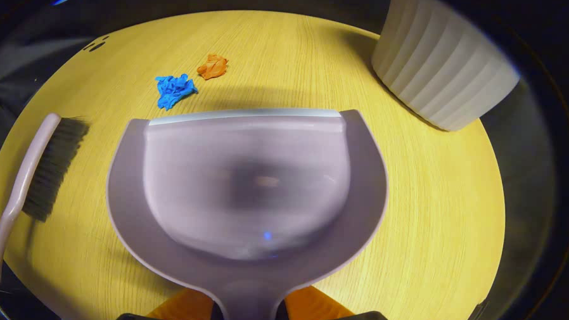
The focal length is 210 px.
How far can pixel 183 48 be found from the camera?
24.7cm

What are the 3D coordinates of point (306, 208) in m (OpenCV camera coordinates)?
(0.018, 0.040, 0.148)

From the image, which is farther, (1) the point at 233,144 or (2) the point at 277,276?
(1) the point at 233,144

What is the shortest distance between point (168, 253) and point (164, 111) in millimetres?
162

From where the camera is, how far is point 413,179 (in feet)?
0.60

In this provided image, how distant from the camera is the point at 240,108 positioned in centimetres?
19.5

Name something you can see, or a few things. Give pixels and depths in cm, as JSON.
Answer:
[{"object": "orange crumpled scrap", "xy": [212, 66], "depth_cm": 20.7}, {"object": "blue crumpled scrap", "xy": [174, 89], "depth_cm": 18.5}]

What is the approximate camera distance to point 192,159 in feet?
0.50

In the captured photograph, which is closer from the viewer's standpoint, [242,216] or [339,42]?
[242,216]

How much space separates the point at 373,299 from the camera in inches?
4.87

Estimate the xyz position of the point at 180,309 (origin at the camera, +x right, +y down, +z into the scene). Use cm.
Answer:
(-4.9, 8.5, 6.5)

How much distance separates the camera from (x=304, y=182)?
0.16 meters

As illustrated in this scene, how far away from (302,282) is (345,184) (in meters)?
0.09

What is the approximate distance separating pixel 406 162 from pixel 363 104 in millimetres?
89

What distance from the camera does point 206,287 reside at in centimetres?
8.6

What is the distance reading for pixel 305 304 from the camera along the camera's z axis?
0.08m

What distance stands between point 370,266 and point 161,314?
158 mm

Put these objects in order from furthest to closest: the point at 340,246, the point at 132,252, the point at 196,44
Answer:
the point at 196,44 > the point at 340,246 > the point at 132,252
